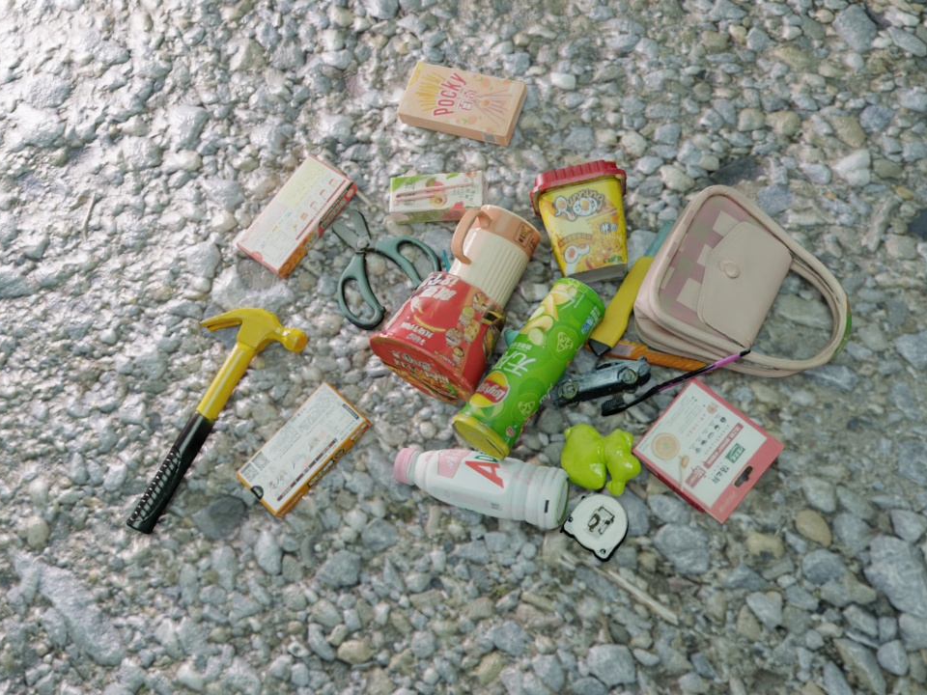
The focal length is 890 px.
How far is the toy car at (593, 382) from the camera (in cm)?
102.2
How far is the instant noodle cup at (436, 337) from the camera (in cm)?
102.6
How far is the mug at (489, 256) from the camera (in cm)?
105.9
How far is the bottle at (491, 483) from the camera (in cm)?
99.7
